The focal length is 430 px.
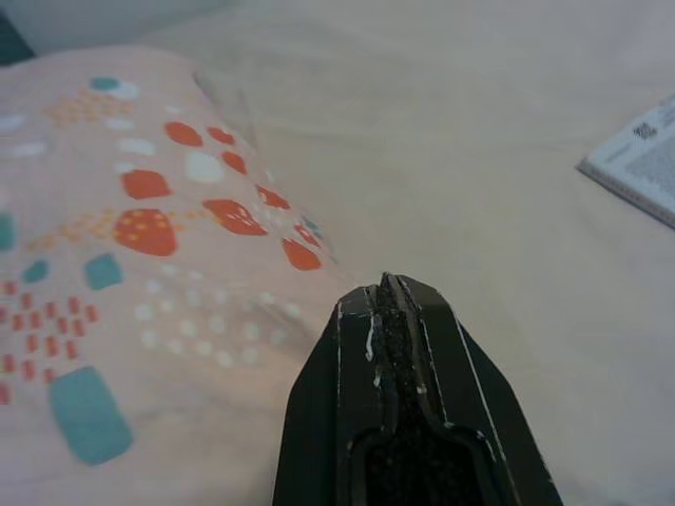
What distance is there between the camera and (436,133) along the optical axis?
449mm

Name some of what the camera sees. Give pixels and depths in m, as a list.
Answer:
- peach pillow (117, 253): 0.198 m

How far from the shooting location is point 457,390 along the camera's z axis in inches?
2.51

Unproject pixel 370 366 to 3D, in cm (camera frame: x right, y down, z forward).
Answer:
(0.5, 1.8, 6.8)

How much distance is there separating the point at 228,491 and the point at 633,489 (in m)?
0.223

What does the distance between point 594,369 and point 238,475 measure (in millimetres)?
233

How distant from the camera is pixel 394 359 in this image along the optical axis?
70mm

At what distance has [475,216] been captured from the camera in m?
0.370

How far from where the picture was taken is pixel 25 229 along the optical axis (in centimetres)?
20.9

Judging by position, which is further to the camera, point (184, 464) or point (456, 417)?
point (184, 464)

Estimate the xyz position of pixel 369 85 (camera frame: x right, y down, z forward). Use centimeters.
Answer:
(3.7, -21.2, 53.0)

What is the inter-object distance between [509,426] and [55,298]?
192mm

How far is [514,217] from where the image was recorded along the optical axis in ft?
1.184

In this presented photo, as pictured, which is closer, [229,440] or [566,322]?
[229,440]

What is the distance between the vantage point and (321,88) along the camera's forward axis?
1.807ft

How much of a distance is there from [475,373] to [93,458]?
0.504 ft

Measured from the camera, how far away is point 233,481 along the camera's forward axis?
163 mm

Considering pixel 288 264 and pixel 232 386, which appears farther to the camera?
pixel 288 264
